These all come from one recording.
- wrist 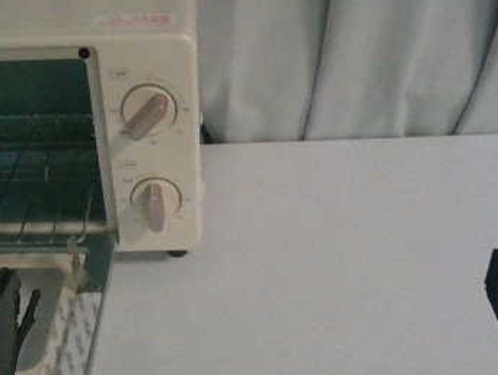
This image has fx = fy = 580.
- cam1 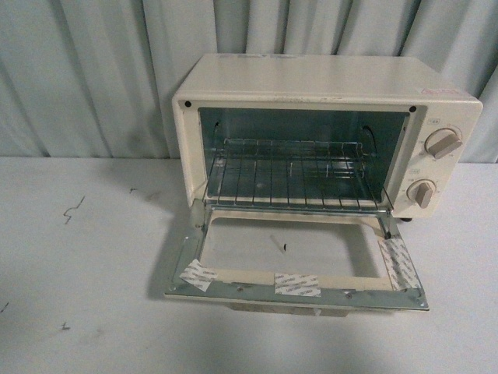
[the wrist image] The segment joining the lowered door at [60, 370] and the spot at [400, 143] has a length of seventeen inches.
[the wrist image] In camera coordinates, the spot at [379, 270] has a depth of nineteen inches.
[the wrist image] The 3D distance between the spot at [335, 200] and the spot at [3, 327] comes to nineteen inches.
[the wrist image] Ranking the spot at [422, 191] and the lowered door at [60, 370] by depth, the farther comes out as the spot at [422, 191].
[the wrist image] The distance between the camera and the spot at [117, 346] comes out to sixteen inches.
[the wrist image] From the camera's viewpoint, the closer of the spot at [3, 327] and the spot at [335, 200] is the spot at [3, 327].
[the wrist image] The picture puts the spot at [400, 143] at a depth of twenty-five inches.
